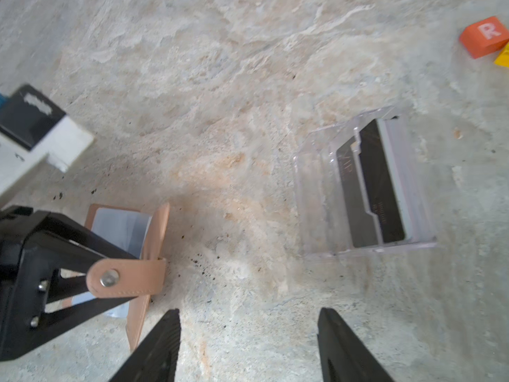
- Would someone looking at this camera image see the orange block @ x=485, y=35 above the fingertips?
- Yes.
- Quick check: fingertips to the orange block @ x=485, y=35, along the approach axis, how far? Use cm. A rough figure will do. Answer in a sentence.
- The axial distance from the jaws to the orange block @ x=485, y=35 is 22 cm.
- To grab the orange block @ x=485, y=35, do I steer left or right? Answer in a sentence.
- With respect to the fingers, the orange block @ x=485, y=35 is located on the right.
